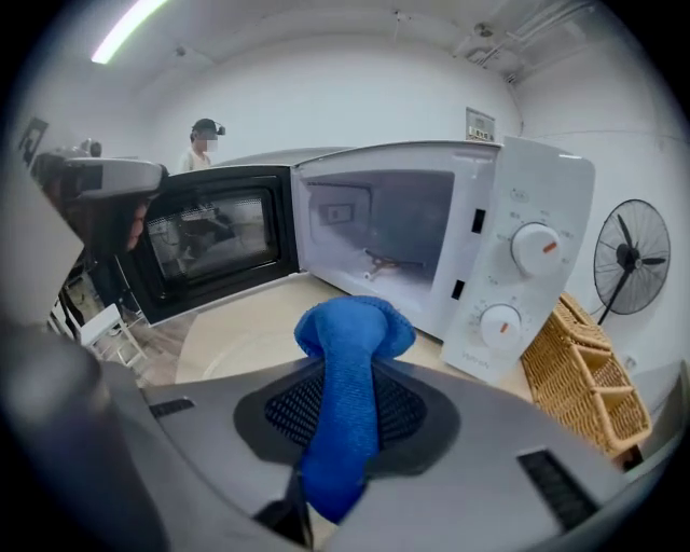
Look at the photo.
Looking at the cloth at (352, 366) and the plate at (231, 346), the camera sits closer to the cloth.
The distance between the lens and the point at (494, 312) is 0.119m.
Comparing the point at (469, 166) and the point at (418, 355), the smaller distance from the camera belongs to the point at (469, 166).
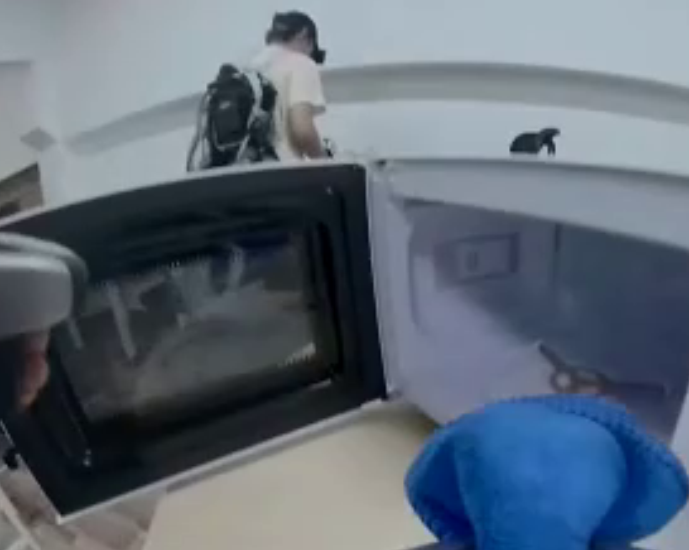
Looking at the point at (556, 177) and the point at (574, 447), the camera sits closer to the point at (574, 447).
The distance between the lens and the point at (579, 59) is 1.436m.
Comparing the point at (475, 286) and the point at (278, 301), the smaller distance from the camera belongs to the point at (278, 301).
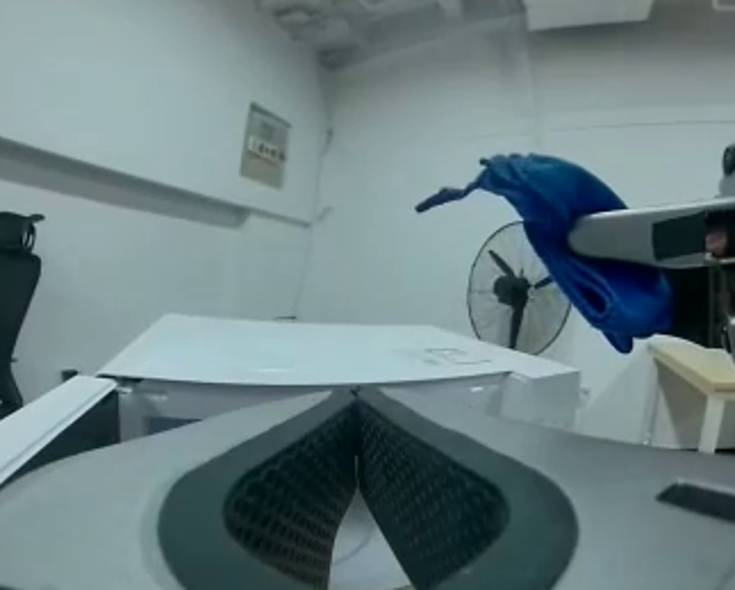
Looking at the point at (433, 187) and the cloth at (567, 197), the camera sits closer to the cloth at (567, 197).
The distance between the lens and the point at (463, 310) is 2.311m.
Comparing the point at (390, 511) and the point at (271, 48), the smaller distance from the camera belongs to the point at (390, 511).
